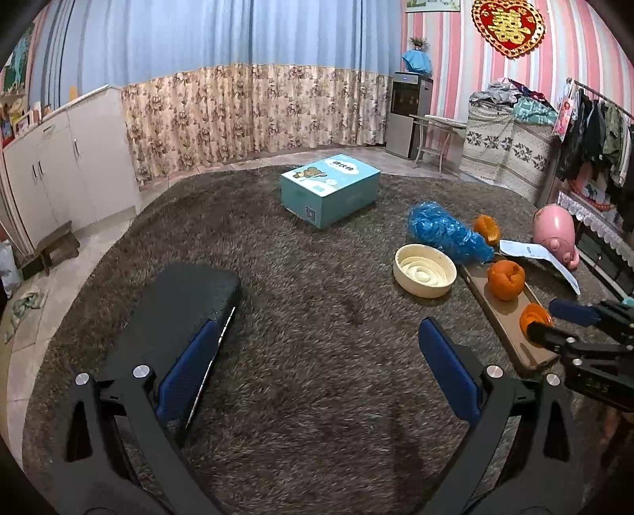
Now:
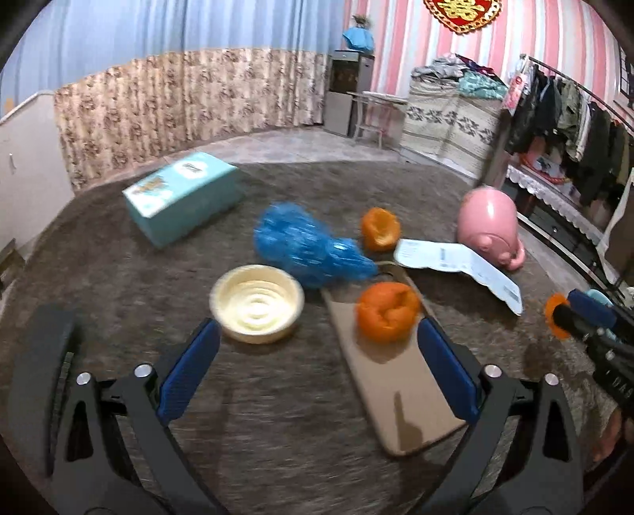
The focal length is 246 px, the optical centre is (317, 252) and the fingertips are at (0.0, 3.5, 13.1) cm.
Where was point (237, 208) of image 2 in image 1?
[376, 206]
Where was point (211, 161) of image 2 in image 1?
[356, 163]
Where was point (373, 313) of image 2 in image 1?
[504, 276]
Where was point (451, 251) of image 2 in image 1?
[534, 248]
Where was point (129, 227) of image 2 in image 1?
[275, 208]
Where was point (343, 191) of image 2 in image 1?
[452, 202]
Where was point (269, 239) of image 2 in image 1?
[425, 225]
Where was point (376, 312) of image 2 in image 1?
[505, 276]
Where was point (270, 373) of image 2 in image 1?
[440, 318]
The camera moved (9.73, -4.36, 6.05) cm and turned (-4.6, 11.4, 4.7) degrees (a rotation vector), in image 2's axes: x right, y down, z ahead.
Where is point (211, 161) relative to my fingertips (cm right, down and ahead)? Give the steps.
In image 1: (356, 163)
Lens distortion: too large to triangulate
Depth by eye ≈ 23.7 cm
Right of the camera ≈ -11.5 cm
Down from the camera ≈ -9.9 cm
Offset = (right, down, depth) - fingertips = (-11.5, -9.9, 23.7) - (0.0, 3.5, 13.1) = (-11.5, -13.4, 10.6) cm
Between the fingers? no
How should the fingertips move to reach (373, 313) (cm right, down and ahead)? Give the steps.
In image 1: (504, 276)
Lens distortion: significant, but it mostly cancels in the depth
Without the rotation = (504, 276) rotated by (4.6, -11.4, -4.7) degrees = (436, 243)
Disparity in y = 243 - 313 = -70 px
Pixels from centre = 243 - 252 = -9 px
Depth = (focal length * move down - pixels from centre * move ahead) / disparity = (246 * (-4.36) - (-9) * 6.05) / (-70) = (-1072.56 - (-54.45)) / (-70) = -1018.11 / (-70) = 14.5 cm
Right of the camera ≈ 3.5 cm
Down from the camera ≈ 3.8 cm
Offset = (right, down, depth) - fingertips = (3.5, 3.8, 14.5) - (0.0, 3.5, 13.1) = (3.5, 0.3, 1.4) cm
Between the fingers? maybe
